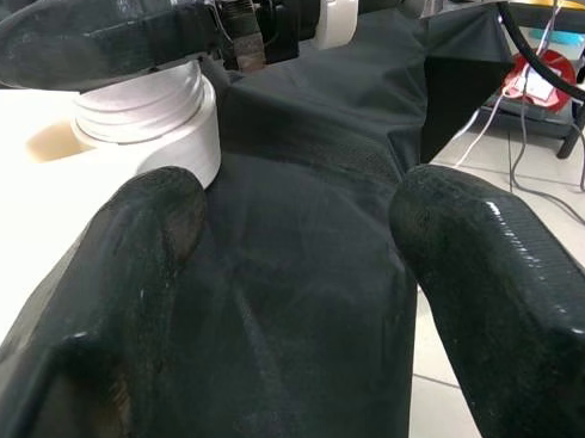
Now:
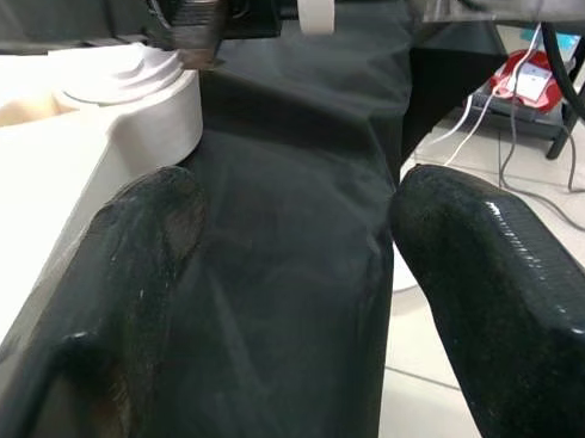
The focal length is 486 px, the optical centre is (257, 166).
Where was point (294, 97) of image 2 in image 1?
[312, 113]
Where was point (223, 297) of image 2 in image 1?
[252, 317]
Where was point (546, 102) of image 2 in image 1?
[556, 100]
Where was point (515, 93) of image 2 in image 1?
[524, 93]
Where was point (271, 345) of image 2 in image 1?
[301, 364]
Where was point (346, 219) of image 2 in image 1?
[369, 236]
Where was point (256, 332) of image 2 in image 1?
[286, 351]
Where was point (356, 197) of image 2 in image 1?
[377, 214]
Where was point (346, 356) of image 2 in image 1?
[375, 374]
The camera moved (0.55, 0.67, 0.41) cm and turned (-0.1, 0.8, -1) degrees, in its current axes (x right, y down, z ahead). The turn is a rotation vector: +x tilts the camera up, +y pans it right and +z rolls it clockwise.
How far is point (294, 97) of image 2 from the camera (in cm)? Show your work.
Same point in image 1: (312, 113)
Lens distortion: small
Without the rotation = (312, 113) rotated by (0.1, -0.8, 1) degrees = (306, 113)
Shift in y = 113 - 97 = 16 px
Pixels from centre = 113 - 166 = -53 px
Depth = (focal length * move down - pixels from centre * move ahead) / shift = (486 * 0.67 - (-53) * 0.41) / 16 = (325.62 - (-21.73)) / 16 = 347.35 / 16 = 21.7 cm
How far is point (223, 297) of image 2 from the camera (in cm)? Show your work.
Same point in image 1: (252, 317)
Lens distortion: small
Without the rotation = (252, 317) rotated by (0.1, -0.8, 1) degrees = (243, 316)
Shift in x = 243 - 223 = 20 px
Pixels from centre = 243 - 257 = -14 px
Depth = (focal length * move right - pixels from centre * move ahead) / shift = (486 * 0.55 - (-14) * 0.41) / 20 = (267.3 - (-5.74)) / 20 = 273.04 / 20 = 13.7 cm
